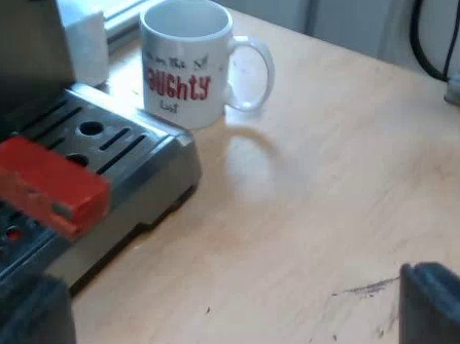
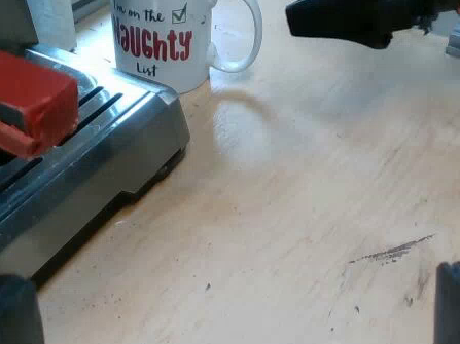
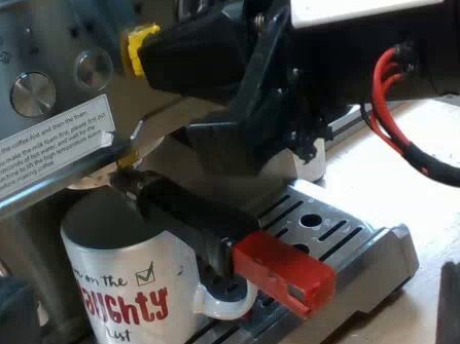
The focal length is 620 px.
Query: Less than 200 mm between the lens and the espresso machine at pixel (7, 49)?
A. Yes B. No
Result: B
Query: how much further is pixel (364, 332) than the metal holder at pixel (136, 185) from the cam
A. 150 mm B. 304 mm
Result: A
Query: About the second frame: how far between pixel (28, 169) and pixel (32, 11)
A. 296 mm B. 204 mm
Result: B
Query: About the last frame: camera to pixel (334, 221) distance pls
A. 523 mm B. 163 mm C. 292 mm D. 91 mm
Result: A
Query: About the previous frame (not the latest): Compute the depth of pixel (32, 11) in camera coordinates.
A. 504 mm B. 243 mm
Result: A
